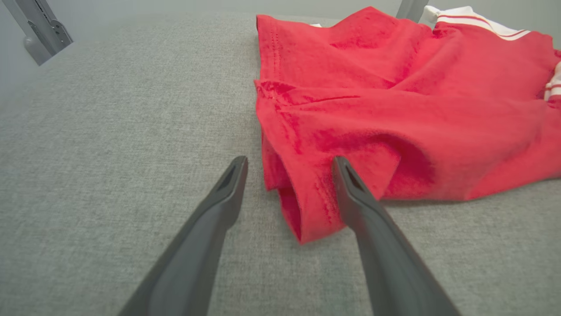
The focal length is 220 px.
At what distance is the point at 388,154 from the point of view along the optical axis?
4.33 inches

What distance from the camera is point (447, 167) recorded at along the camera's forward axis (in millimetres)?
107

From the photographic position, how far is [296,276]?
98 millimetres

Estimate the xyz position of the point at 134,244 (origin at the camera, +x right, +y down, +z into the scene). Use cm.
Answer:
(-7.1, 4.5, 10.3)

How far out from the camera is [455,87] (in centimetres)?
19.7

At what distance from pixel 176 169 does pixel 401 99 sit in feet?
0.483

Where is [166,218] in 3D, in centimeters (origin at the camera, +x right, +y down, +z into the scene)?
(-5.9, 3.5, 11.0)

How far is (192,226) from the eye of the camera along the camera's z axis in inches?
2.64

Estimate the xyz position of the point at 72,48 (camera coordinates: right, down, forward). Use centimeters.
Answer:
(-23.7, -11.9, 23.3)

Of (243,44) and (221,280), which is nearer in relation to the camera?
(221,280)

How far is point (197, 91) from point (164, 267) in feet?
0.470

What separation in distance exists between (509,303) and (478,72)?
222 millimetres

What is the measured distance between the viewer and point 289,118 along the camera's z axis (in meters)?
0.124

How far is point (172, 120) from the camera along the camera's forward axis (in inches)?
5.93

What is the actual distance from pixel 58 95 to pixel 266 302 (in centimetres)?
22.7

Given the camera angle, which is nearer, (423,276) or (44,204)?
(423,276)

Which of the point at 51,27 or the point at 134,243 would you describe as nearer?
the point at 134,243

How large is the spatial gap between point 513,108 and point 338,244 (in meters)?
0.152

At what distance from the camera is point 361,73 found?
0.174 metres

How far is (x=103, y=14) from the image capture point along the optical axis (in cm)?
55.5

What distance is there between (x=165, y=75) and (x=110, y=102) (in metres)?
0.048

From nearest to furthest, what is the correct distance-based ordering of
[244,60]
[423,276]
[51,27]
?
1. [423,276]
2. [244,60]
3. [51,27]

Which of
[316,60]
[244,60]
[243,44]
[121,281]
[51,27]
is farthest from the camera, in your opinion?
[51,27]
